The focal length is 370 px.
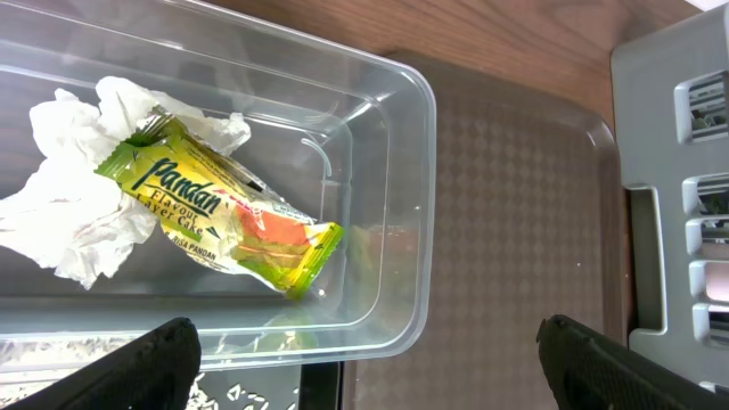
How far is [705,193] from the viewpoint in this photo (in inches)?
13.46

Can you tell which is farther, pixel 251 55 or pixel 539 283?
pixel 539 283

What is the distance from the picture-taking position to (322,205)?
254 mm

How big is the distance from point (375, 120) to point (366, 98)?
15 mm

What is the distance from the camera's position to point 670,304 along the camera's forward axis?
36.0cm

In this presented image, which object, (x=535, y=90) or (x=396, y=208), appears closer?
(x=396, y=208)

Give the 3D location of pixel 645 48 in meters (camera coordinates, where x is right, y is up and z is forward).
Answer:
(0.299, 0.170, 0.394)

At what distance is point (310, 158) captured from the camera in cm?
25.2

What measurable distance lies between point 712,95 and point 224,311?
17.91 inches

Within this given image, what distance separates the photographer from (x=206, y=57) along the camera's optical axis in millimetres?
170

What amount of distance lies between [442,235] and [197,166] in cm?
18.9

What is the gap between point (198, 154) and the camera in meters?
0.181

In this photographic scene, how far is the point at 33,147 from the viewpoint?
7.47 inches

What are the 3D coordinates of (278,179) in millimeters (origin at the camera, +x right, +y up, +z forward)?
(-58, 17, 241)

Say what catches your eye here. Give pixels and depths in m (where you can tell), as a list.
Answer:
- yellow-green snack wrapper [216,211]: 0.204 m
- clear tub [416,228]
- crumpled white tissue [68,205]: 0.176 m

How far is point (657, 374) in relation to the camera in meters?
0.063

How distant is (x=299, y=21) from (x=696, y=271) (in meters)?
0.416

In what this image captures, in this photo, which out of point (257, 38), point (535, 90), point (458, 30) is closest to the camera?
point (257, 38)
